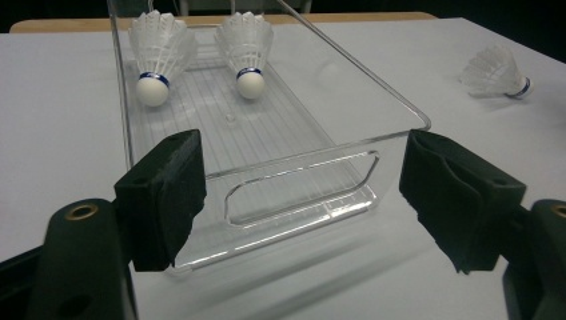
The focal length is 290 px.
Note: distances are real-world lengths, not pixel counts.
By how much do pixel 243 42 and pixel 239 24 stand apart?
1.9cm

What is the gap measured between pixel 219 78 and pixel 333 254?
223 mm

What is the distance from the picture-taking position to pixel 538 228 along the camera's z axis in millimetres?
62

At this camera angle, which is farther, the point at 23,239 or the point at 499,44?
the point at 499,44

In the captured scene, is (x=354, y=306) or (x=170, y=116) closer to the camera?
(x=354, y=306)

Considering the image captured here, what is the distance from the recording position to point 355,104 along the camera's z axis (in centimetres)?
22.2

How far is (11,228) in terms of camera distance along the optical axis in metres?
0.164

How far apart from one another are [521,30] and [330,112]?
2.339ft

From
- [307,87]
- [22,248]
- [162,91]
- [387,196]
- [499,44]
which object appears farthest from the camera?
[499,44]

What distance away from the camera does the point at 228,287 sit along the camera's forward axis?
160 mm

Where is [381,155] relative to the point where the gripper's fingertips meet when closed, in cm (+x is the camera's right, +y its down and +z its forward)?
(4.3, -0.5, 4.6)

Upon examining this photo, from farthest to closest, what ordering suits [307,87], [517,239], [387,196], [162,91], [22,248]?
[307,87]
[162,91]
[387,196]
[22,248]
[517,239]

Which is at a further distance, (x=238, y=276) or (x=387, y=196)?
(x=387, y=196)

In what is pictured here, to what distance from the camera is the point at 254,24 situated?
0.284m

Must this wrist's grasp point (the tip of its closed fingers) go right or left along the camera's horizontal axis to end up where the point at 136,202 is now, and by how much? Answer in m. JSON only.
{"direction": "left", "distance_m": 0.045}

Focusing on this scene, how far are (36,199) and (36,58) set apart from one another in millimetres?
201

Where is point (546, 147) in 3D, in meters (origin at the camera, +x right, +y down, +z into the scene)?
(0.281, -0.014, 0.307)

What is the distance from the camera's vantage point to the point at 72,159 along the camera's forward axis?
8.06 inches

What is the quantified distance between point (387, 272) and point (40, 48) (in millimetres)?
400

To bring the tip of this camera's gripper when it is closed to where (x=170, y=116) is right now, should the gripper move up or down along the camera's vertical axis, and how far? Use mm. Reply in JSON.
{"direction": "up", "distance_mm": 40}

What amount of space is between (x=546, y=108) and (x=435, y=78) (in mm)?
144

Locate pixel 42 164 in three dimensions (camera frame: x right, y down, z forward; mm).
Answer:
(-166, 3, 198)

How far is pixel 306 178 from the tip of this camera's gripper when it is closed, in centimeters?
11.3

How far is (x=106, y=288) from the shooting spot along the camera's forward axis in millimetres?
49

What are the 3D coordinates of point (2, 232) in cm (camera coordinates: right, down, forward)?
(-15.8, 4.1, 16.2)

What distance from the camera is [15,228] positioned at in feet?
0.539

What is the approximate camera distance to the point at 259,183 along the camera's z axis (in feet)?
0.701
